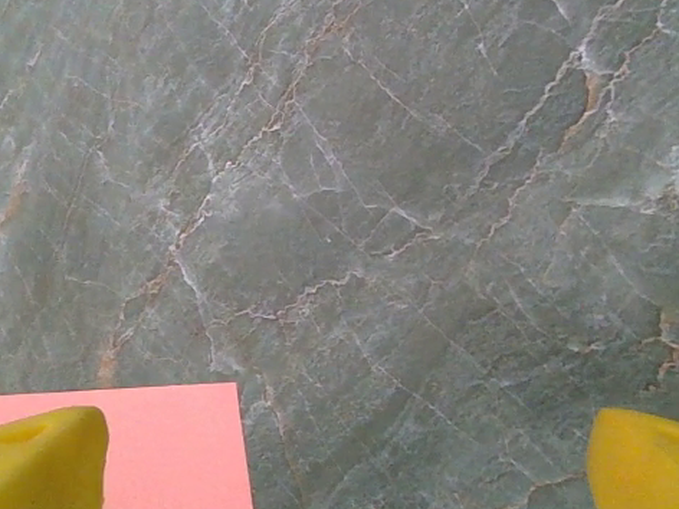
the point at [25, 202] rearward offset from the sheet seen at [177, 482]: 5.8 cm
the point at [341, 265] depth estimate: 15.4 cm
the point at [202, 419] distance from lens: 18.9 cm
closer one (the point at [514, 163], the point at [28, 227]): The point at [514, 163]
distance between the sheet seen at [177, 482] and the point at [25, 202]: 14.6 cm
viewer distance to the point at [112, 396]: 21.6 cm
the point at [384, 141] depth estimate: 14.5 cm
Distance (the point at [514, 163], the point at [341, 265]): 5.4 cm
